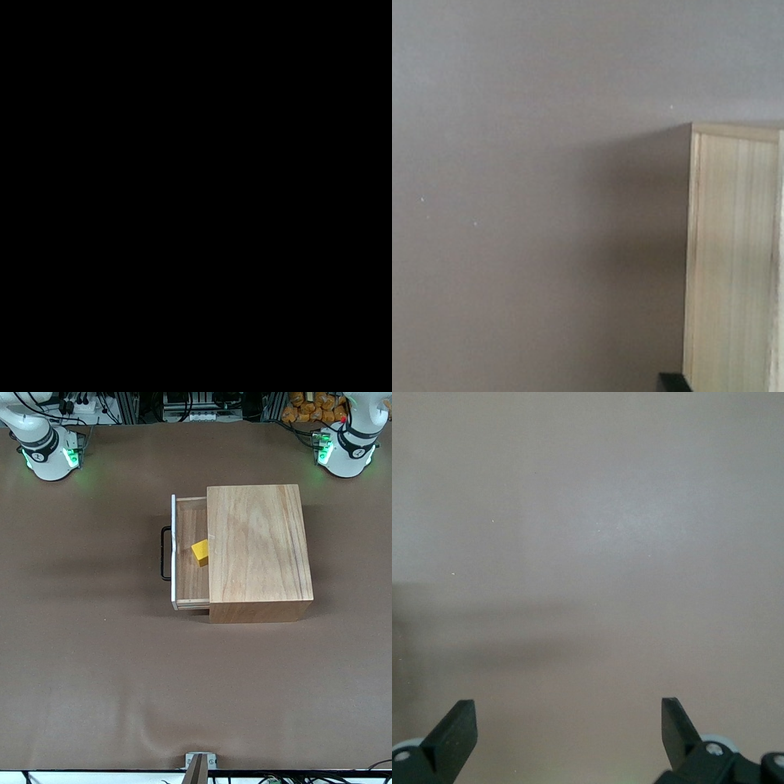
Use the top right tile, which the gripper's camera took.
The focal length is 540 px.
Less than 30 centimeters between the lens and pixel (660, 218)? Write 1 for yes and 0 for no. 0
What distance separates pixel (553, 339) from the camera? ~65 centimeters
What's the depth of pixel (516, 178) in this frame? ~62 centimeters
Could you work out the distance between pixel (660, 218) and pixel (553, 339)? ~19 centimeters
So how far away from us is pixel (414, 146) in this picture? ~59 centimeters
Distance, pixel (546, 126) to pixel (516, 178)? ~7 centimeters
